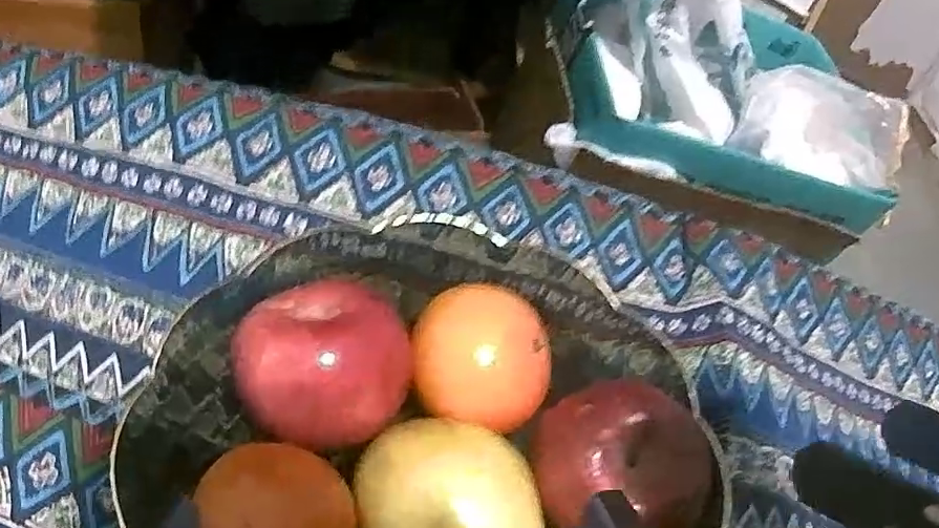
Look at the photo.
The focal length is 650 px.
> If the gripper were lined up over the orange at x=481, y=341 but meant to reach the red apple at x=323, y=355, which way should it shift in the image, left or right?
Left
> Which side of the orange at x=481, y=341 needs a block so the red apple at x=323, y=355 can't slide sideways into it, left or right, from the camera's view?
Left
